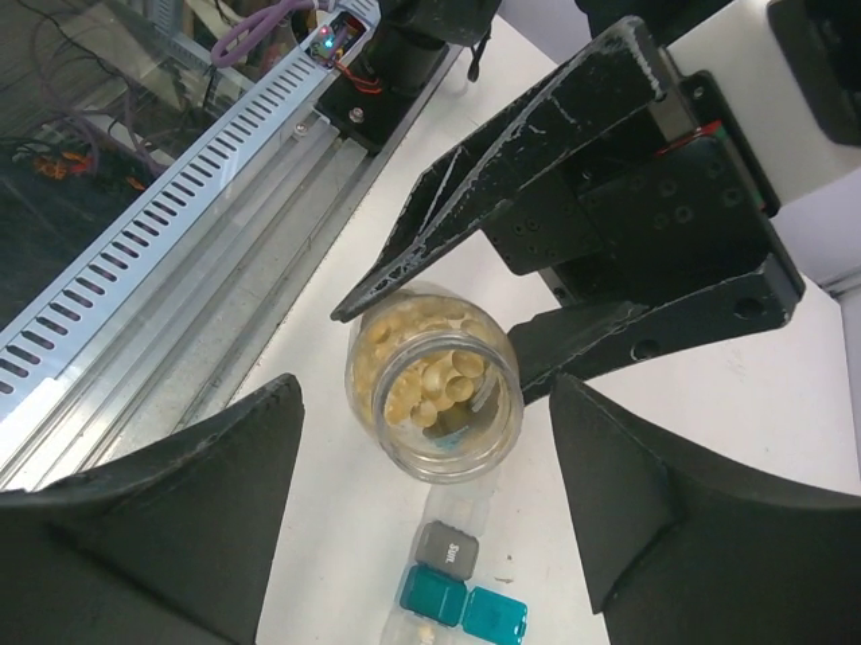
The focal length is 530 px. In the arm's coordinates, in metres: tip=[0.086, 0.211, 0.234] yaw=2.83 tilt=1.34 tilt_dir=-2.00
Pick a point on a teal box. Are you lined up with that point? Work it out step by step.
Teal box: pixel (432, 594)
Where the gripper would land if it went straight down: (427, 388)
Error right in the picture: about 0.103 m
Error up in the picture: about -0.063 m
Picture right, in the arm's axes = (cos(yaw), sin(yaw)) = (cos(2.83), sin(2.83)) = (-0.952, 0.307)
Picture up, in the arm's axes = (-sin(yaw), cos(yaw)) = (-0.307, -0.952)
Move = error right * picture right + error up * picture up = 0.103 * (-0.952, 0.307) + (-0.063) * (-0.307, -0.952) = (-0.079, 0.092) m
New position = tip + move = (0.086, 0.211) + (-0.079, 0.092) = (0.007, 0.303) m
Distance to move = sqrt((-0.079)^2 + 0.092^2) = 0.121 m
Lined up (within 0.02 m)? 0.121 >= 0.02, so no
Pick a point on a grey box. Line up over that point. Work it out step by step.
Grey box: pixel (447, 550)
Where the gripper would land if it went straight down: (427, 388)
Error right in the picture: about 0.115 m
Error up in the picture: about -0.037 m
Picture right, in the arm's axes = (cos(yaw), sin(yaw)) = (cos(2.83), sin(2.83)) = (-0.952, 0.307)
Picture up, in the arm's axes = (-sin(yaw), cos(yaw)) = (-0.307, -0.952)
Move = error right * picture right + error up * picture up = 0.115 * (-0.952, 0.307) + (-0.037) * (-0.307, -0.952) = (-0.098, 0.071) m
New position = tip + move = (0.086, 0.211) + (-0.098, 0.071) = (-0.012, 0.282) m
Distance to move = sqrt((-0.098)^2 + 0.071^2) = 0.121 m
Already lined up (within 0.02 m)? 0.121 >= 0.02, so no
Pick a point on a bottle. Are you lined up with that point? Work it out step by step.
Bottle: pixel (432, 363)
Where the gripper would land if it went straight down: (427, 388)
Error right in the picture: about -0.010 m
Error up in the picture: about -0.003 m
Picture right, in the arm's axes = (cos(yaw), sin(yaw)) = (cos(2.83), sin(2.83)) = (-0.952, 0.307)
Picture up, in the arm's axes = (-sin(yaw), cos(yaw)) = (-0.307, -0.952)
Move = error right * picture right + error up * picture up = -0.010 * (-0.952, 0.307) + (-0.003) * (-0.307, -0.952) = (0.010, 0.000) m
New position = tip + move = (0.086, 0.211) + (0.010, 0.000) = (0.096, 0.211) m
Distance to move = sqrt(0.010^2 + 0.000^2) = 0.010 m
Lined up (within 0.02 m)? 0.010 < 0.02, so yes
